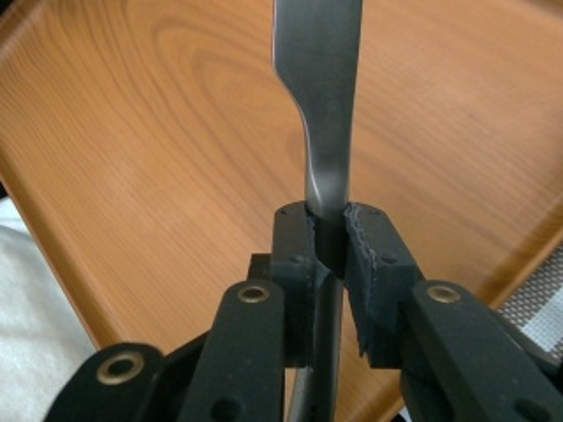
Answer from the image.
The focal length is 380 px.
Need depth of the metal table knife at (x=319, y=72) from the camera. Use a full sentence.
Answer:
The z-distance from the camera to the metal table knife at (x=319, y=72) is 79 millimeters.
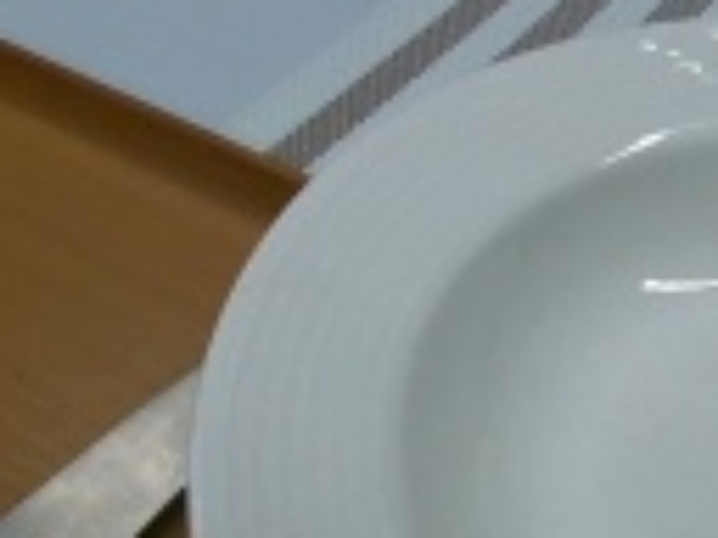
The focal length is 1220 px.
Need depth of the point at (x=333, y=266) from the camera. Use a full sentence.
Answer:
The z-distance from the camera to the point at (x=333, y=266) is 200 millimeters.
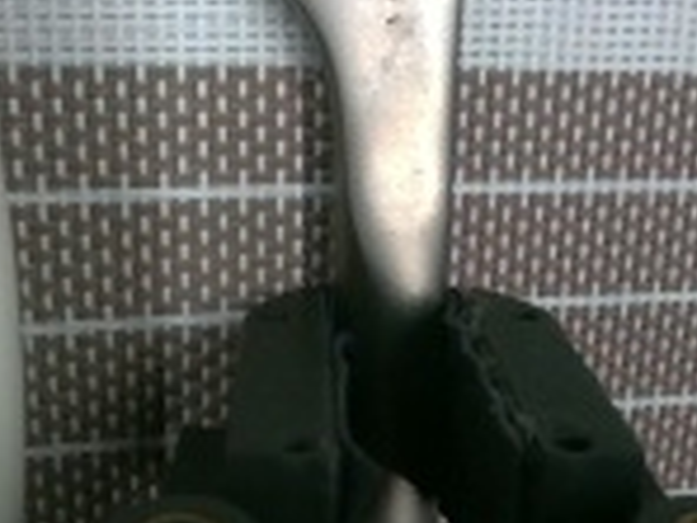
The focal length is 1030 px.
Need depth of the knife at (x=374, y=35) from the camera. Use a full sentence.
Answer:
The z-distance from the camera to the knife at (x=374, y=35) is 91 millimeters.
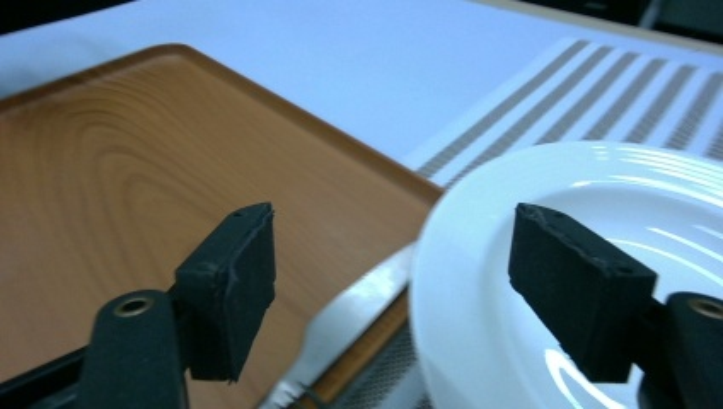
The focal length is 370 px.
Need depth of the plate at (x=595, y=212) from the camera. Use a full sentence.
Answer:
The z-distance from the camera to the plate at (x=595, y=212) is 195 millimeters.
